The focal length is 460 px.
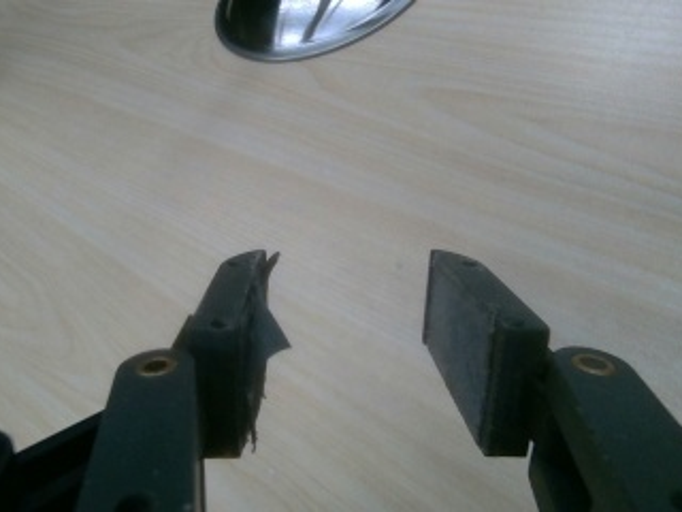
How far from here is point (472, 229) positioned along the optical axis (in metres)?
0.185

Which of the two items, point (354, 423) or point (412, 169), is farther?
point (412, 169)

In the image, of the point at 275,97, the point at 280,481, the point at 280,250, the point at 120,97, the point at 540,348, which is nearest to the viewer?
the point at 540,348

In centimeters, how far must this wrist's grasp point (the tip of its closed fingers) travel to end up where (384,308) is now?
7.0

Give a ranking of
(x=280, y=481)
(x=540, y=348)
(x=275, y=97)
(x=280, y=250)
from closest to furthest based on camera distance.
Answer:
1. (x=540, y=348)
2. (x=280, y=481)
3. (x=280, y=250)
4. (x=275, y=97)

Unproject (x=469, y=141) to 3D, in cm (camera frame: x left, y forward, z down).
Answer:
(-5.5, 20.4, -4.9)

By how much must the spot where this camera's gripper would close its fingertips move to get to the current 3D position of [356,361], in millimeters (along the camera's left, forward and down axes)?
(-5, 60, 33)

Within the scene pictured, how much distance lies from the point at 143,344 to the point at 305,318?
3.01 inches

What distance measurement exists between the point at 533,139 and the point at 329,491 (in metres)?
0.156

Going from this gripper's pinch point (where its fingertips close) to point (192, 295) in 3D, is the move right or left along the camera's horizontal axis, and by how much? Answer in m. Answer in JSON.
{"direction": "left", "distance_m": 0.068}

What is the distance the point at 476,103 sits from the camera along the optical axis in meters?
0.212

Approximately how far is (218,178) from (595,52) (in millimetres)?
182

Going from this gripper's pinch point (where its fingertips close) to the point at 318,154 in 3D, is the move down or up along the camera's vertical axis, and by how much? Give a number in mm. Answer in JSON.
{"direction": "up", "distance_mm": 56}

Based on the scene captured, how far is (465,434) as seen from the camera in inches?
5.99

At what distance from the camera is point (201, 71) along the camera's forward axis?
0.284 m

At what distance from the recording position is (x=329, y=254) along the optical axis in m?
0.197

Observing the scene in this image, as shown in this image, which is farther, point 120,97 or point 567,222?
point 120,97

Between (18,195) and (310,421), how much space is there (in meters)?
0.246

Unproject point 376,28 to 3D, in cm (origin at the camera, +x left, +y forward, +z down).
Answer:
(-1.9, 25.3, -12.4)

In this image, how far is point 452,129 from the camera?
21.0 cm

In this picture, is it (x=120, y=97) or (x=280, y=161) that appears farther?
(x=120, y=97)

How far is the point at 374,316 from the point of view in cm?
17.9

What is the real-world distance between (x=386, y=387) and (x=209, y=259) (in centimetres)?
10.1

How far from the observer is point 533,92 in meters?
0.206

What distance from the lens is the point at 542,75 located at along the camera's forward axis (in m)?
0.209

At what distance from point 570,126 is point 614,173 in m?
0.028

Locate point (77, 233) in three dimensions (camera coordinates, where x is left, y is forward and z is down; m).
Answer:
(0.147, 0.247, -0.013)
